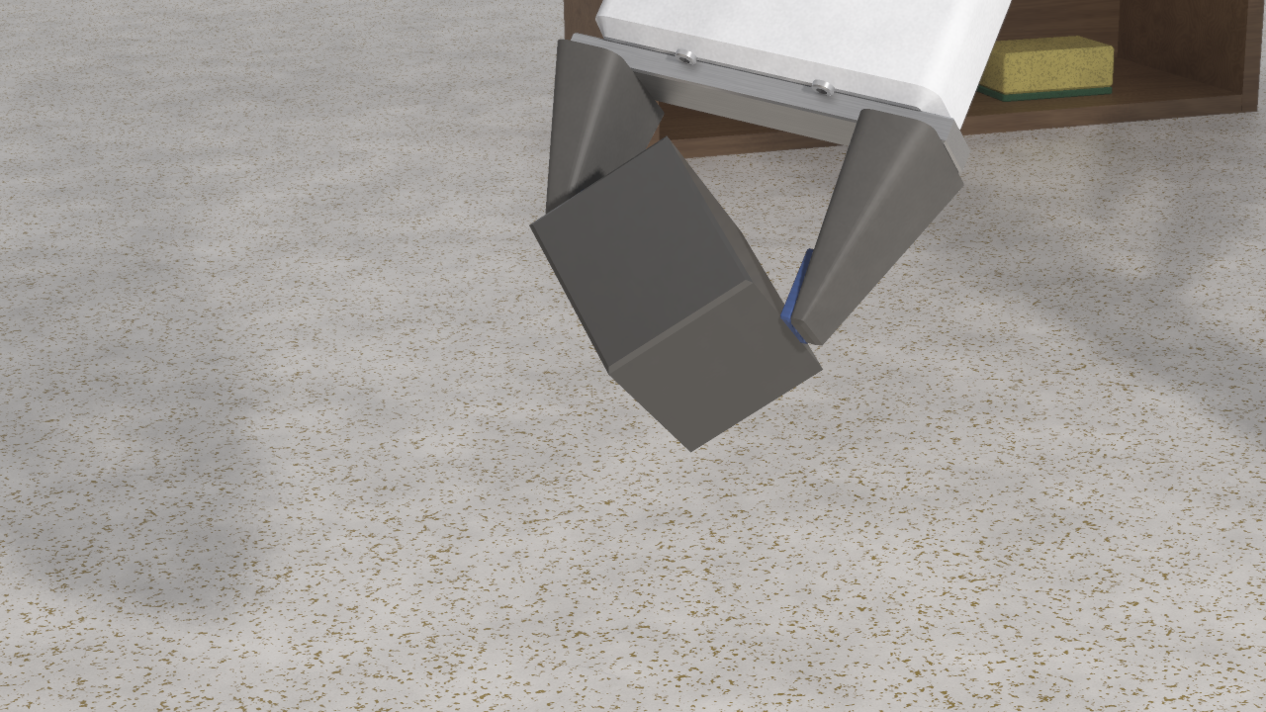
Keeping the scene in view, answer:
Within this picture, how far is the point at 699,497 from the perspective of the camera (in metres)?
0.980

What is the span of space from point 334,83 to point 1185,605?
4.313 ft

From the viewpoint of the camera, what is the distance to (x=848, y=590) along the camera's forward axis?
2.877ft

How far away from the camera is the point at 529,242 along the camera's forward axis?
1.435m

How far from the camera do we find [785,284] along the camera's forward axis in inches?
52.14

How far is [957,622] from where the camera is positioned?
846 millimetres

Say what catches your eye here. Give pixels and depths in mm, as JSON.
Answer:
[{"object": "block", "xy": [674, 297], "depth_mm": 450}]

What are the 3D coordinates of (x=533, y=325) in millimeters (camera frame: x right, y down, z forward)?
(-56, -17, 1248)

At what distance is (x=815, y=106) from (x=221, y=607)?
470 millimetres

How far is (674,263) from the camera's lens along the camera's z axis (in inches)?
17.85

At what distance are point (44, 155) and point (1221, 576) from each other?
112.6 centimetres

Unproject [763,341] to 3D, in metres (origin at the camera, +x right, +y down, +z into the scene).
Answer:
(0.028, -0.003, 0.468)

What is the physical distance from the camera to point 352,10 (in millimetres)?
2488

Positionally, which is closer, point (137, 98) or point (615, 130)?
point (615, 130)

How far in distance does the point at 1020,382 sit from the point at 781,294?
0.209 m

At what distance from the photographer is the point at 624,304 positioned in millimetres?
454

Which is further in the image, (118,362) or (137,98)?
(137,98)

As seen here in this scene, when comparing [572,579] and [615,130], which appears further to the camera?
[572,579]
